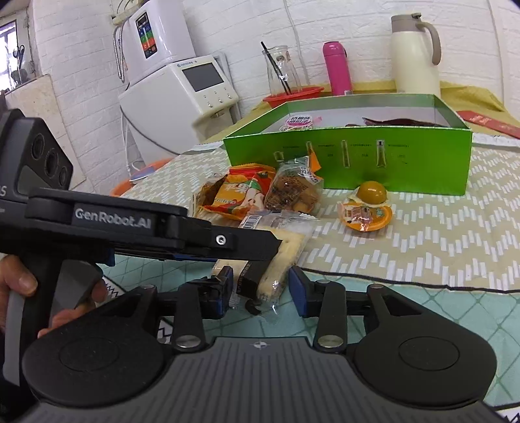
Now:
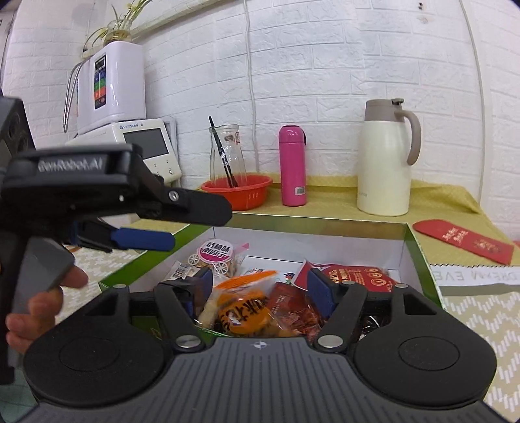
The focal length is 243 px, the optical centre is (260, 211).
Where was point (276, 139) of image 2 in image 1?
[320, 54]
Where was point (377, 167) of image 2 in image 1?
[408, 68]
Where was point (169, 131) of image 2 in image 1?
[220, 63]
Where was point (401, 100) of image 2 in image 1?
[419, 14]
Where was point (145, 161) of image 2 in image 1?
[205, 90]
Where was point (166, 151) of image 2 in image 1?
[221, 81]
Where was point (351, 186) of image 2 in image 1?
[391, 89]
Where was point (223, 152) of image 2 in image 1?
[277, 69]
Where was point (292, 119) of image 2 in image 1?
[330, 37]
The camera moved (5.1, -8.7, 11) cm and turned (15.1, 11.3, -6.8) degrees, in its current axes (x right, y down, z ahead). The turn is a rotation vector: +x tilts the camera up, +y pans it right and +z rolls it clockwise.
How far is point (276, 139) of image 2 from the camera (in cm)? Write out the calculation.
Match in image 1: (320, 54)
Lens distortion: too large to triangulate
Estimated depth ≈ 66.6 cm
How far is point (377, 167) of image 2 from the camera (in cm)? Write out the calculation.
Match in image 1: (408, 68)
Lens distortion: too large to triangulate
Estimated depth ≈ 48.1 cm
